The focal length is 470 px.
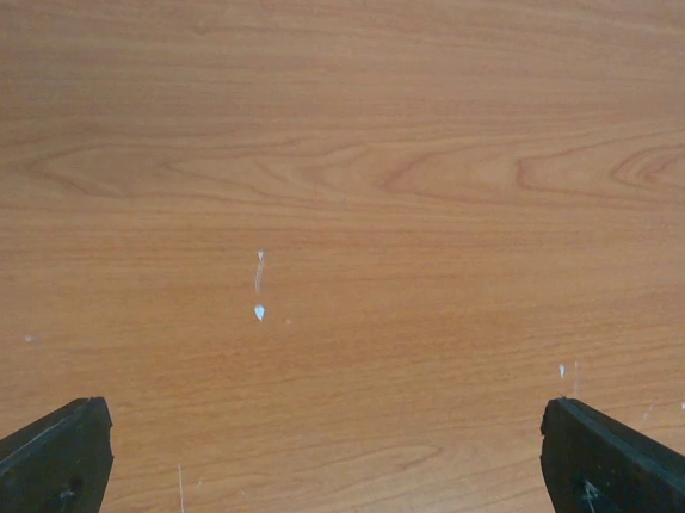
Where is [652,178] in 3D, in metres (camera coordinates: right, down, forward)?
(0.252, -0.064, 0.387)

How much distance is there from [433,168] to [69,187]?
0.734 ft

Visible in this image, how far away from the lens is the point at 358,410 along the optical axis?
266 millimetres

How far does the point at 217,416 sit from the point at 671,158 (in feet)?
1.35

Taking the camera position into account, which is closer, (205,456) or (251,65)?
(205,456)

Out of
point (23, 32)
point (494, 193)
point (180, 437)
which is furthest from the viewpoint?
point (494, 193)

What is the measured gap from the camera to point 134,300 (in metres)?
0.24

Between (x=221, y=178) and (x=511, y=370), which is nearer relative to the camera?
(x=221, y=178)

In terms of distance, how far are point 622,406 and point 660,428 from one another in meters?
0.04

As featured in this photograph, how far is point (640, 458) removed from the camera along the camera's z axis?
0.223 feet

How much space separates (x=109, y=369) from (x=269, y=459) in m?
0.10

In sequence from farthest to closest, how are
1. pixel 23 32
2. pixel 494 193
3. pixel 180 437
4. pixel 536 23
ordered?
pixel 536 23 > pixel 494 193 > pixel 23 32 > pixel 180 437

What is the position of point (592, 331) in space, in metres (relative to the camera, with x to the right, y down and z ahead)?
(0.175, 0.052, 0.332)

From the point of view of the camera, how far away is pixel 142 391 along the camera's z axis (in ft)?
0.76

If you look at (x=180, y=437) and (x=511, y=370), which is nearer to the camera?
(x=180, y=437)

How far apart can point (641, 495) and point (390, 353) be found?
21.5 cm

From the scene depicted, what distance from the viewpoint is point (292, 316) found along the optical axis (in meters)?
0.27

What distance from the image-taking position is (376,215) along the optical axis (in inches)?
11.77

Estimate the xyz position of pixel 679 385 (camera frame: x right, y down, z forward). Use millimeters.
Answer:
(245, 94, 345)

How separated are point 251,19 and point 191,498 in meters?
0.29

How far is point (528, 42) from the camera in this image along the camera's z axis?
38.0 cm

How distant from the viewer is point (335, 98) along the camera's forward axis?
31.0 cm

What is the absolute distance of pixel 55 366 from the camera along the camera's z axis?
8.77 inches
